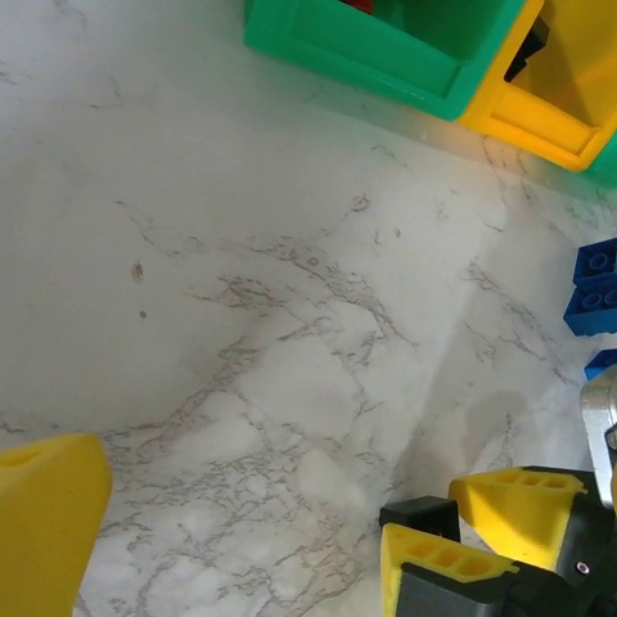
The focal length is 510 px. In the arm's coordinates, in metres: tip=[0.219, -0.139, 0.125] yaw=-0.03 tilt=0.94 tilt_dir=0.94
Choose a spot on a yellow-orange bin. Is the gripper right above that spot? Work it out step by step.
Yellow-orange bin: pixel (561, 115)
Where the gripper would land: (172, 438)
Offset right in the image ≈ 0.197 m
Offset up in the image ≈ 0.185 m
Image right, in the arm's axes = (cos(yaw), sin(yaw)) = (cos(-0.03), sin(-0.03)) = (1.000, -0.030)
Image up, in the arm's axes = (-sin(yaw), cos(yaw)) = (0.030, 1.000)
Move = offset right × image right + offset up × image up = 0.197 × (1.000, -0.030) + 0.185 × (0.030, 1.000) = (0.203, 0.179) m
New position = tip + move = (0.219, -0.139) + (0.203, 0.179) = (0.422, 0.040) m
Length of the move = √(0.203² + 0.179²) = 0.271 m
Lined up (within 0.02 m)? 0.271 ≥ 0.02, so no
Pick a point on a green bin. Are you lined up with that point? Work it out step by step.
Green bin: pixel (418, 52)
Where the gripper would land: (172, 438)
Offset right in the image ≈ 0.085 m
Offset up in the image ≈ 0.177 m
Image right, in the arm's axes = (cos(yaw), sin(yaw)) = (cos(-0.03), sin(-0.03)) = (1.000, -0.030)
Image up, in the arm's axes = (-sin(yaw), cos(yaw)) = (0.030, 1.000)
Move = offset right × image right + offset up × image up = 0.085 × (1.000, -0.030) + 0.177 × (0.030, 1.000) = (0.090, 0.174) m
New position = tip + move = (0.219, -0.139) + (0.090, 0.174) = (0.309, 0.035) m
Length of the move = √(0.090² + 0.174²) = 0.196 m
Lined up (within 0.02 m)? 0.196 ≥ 0.02, so no
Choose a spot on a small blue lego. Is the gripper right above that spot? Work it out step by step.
Small blue lego: pixel (604, 262)
Where the gripper would land: (172, 438)
Offset right in the image ≈ 0.280 m
Offset up in the image ≈ 0.114 m
Image right, in the arm's axes = (cos(yaw), sin(yaw)) = (cos(-0.03), sin(-0.03)) = (1.000, -0.030)
Image up, in the arm's axes = (-sin(yaw), cos(yaw)) = (0.030, 1.000)
Move = offset right × image right + offset up × image up = 0.280 × (1.000, -0.030) + 0.114 × (0.030, 1.000) = (0.283, 0.106) m
New position = tip + move = (0.219, -0.139) + (0.283, 0.106) = (0.502, -0.033) m
Length of the move = √(0.283² + 0.106²) = 0.302 m
Lined up (within 0.02 m)? 0.302 ≥ 0.02, so no
